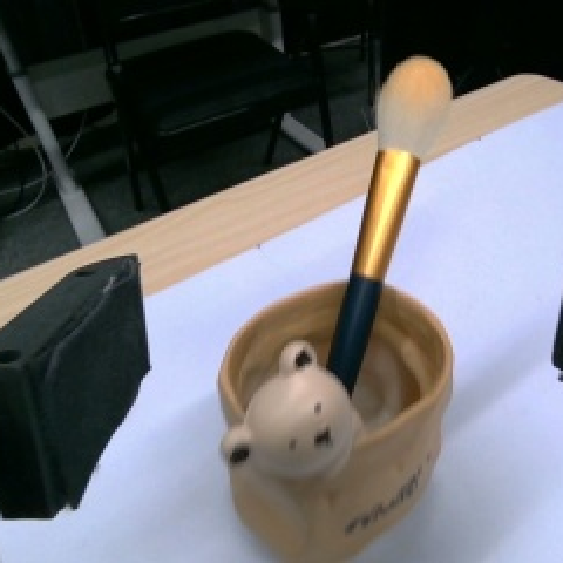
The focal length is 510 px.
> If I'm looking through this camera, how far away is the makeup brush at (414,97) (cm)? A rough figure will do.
About 18 cm
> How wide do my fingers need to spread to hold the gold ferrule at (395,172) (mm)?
About 13 mm
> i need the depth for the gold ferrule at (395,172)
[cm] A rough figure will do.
About 18 cm
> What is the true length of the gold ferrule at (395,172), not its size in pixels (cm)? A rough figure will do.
About 5 cm
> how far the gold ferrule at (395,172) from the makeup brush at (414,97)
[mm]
About 27 mm
